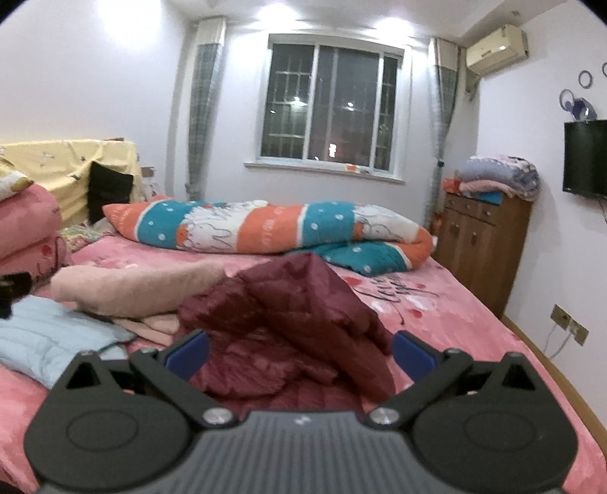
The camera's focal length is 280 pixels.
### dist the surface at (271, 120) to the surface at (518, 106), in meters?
2.14

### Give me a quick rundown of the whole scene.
A large bed with a pink patterned cover fills most of the view, with a maroon quilted item, a beige bundle, a light blue quilted piece and a long orange, teal and white roll of bedding on it. Behind it are white walls, a curtained window that's dark outside, a wall-mounted AC unit, a brown wooden cabinet with folded bedding on top and a black screen on the right wall. The black gripper with blue pads on its fingers is in the foreground.

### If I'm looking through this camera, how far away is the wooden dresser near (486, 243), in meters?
1.55

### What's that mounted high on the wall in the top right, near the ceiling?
It's a cream-coloured air conditioner unit.

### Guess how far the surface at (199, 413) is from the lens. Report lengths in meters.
0.06

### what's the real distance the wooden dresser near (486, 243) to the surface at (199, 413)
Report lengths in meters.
1.93

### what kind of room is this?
It looks like a bedroom.

